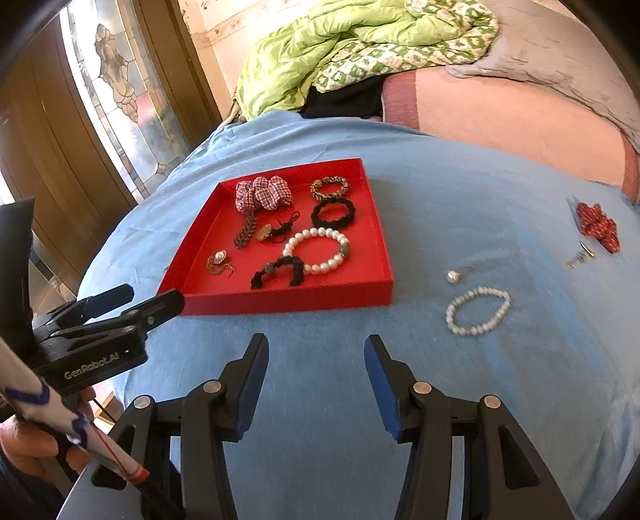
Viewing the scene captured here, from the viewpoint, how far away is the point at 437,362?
0.165 meters

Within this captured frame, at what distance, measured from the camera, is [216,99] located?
0.920 m

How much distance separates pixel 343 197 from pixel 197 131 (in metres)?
1.054

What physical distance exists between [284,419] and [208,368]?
87 millimetres

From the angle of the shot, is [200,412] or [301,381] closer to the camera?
[200,412]

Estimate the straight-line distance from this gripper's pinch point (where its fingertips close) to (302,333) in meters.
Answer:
0.081

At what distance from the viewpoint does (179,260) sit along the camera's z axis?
0.881ft

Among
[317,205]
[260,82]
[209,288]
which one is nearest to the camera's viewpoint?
[209,288]

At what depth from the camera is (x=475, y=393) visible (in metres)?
0.139

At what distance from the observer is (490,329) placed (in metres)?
0.167

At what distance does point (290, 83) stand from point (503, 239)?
66.1 centimetres

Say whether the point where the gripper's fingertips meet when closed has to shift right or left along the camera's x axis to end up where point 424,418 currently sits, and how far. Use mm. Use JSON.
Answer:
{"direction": "right", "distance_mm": 32}

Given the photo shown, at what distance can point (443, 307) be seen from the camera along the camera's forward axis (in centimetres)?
19.5

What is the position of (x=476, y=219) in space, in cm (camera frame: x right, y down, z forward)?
(20.2, -7.1, 25.5)

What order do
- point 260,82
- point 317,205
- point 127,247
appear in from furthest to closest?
point 260,82
point 127,247
point 317,205

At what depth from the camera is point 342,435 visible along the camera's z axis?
0.478 feet

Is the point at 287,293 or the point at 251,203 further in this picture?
the point at 251,203

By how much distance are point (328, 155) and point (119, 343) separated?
0.457m

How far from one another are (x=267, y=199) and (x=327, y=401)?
0.262 meters

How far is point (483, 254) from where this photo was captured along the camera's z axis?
8.70 inches

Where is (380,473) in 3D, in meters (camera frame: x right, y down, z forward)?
(0.043, 0.132, 0.121)

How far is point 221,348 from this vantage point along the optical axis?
0.692 ft

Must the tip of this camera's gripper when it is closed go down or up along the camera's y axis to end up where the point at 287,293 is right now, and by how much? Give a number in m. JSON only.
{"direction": "up", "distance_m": 0.023}

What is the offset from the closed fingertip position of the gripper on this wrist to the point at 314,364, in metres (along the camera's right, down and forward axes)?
(-0.002, 0.033, 0.058)

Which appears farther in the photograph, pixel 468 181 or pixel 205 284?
pixel 468 181

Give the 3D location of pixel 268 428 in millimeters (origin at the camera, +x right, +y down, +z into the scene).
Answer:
(-36, 115, 158)

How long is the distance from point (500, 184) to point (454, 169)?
0.278 ft
